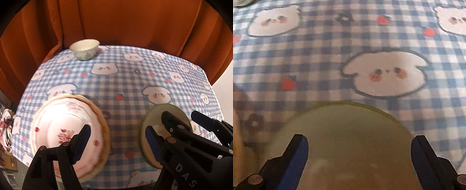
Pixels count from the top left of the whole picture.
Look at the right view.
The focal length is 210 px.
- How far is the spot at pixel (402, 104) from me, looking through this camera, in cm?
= 25.4
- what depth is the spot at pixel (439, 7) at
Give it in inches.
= 13.4
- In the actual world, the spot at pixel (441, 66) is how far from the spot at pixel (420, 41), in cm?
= 5.5
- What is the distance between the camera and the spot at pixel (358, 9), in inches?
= 13.3
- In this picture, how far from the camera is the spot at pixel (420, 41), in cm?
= 30.0
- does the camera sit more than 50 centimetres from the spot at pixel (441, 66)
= nope
